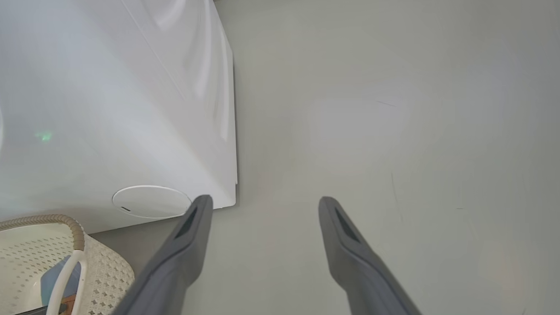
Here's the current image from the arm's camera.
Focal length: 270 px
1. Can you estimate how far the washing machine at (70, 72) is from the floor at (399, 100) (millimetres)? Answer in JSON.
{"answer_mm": 457}
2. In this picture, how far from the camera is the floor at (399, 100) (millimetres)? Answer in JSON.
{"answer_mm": 466}
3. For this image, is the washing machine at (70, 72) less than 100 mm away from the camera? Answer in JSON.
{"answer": false}
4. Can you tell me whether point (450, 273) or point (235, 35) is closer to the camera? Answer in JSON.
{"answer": "point (450, 273)"}
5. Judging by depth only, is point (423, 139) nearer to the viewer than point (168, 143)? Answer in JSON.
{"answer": false}
